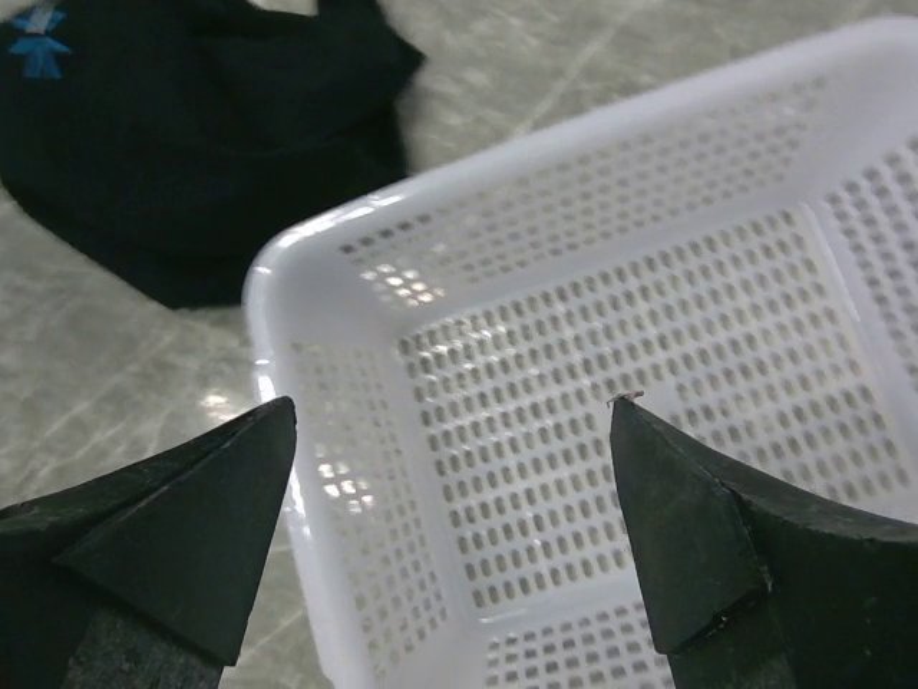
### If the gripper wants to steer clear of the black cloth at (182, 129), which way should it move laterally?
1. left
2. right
2. right

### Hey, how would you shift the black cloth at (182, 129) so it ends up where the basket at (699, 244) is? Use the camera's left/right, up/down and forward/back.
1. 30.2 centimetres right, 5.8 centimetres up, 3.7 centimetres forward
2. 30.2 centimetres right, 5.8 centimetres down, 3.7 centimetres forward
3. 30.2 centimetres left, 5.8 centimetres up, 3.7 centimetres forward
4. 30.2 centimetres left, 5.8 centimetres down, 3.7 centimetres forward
2. 30.2 centimetres right, 5.8 centimetres down, 3.7 centimetres forward

